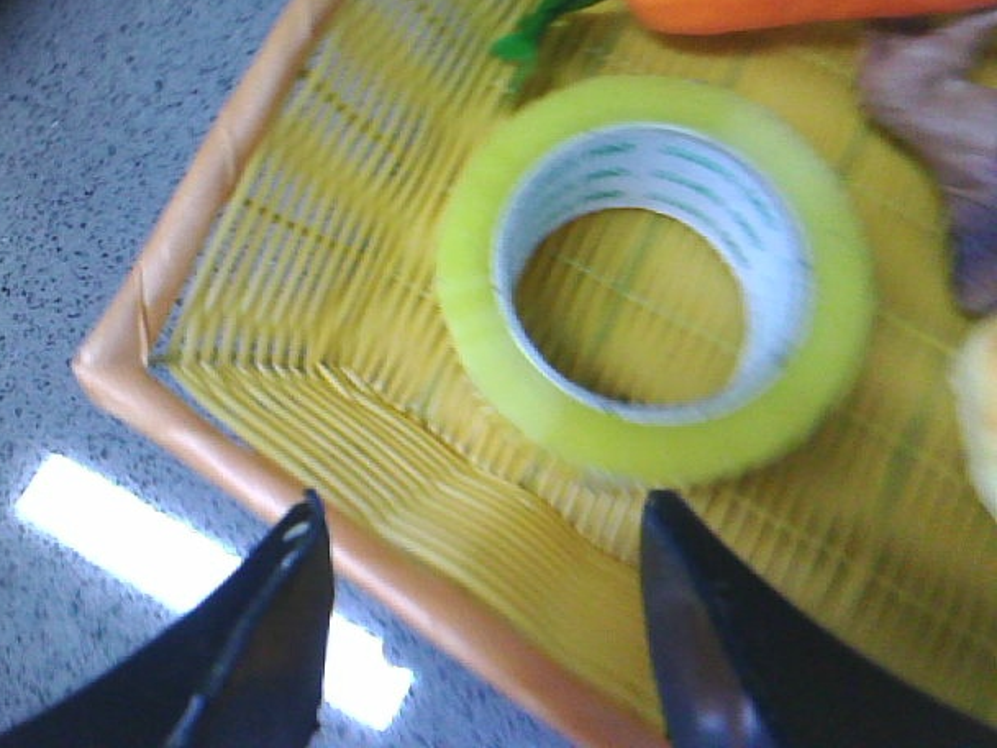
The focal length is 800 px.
Aligning the TCP with the tape near (686, 150) requires a shift to the right.
The range from the camera to the tape near (686, 150) is 0.226 meters.
For alignment with the yellow basket near (292, 243), the direction of travel is left.
According to the wrist camera, the tape near (686, 150) sits relative to the claw's center line at 0.041 meters up.
